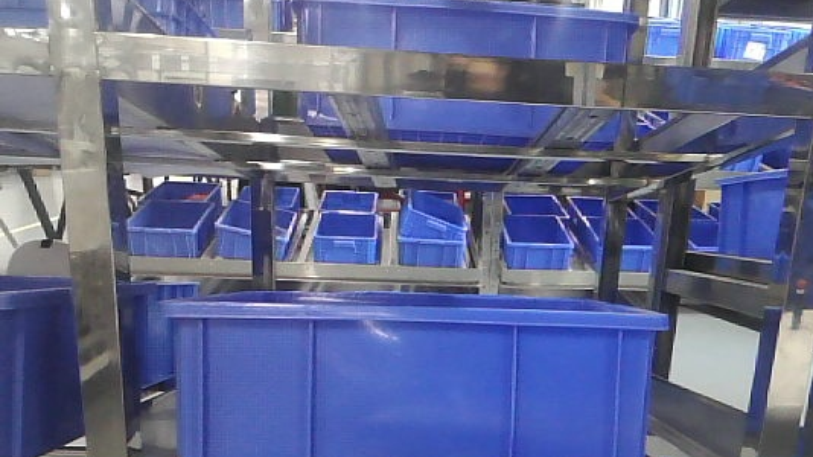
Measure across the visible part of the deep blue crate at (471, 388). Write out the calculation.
Real size ≈ 44.1 cm
Edges: (178, 388), (650, 388)
Size in pixels = 650 − 178 = 472 px
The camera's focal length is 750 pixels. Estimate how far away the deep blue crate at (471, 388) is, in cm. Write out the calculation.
Distance = focal length × real size / size in pixels = 750 × 44.1 / 472 = 70.1 cm
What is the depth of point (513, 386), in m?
0.706
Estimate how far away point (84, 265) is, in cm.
66.5
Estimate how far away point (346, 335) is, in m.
0.688
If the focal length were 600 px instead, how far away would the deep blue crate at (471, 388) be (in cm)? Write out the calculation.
Distance = focal length × real size / size in pixels = 600 × 44.1 / 472 = 56.1 cm
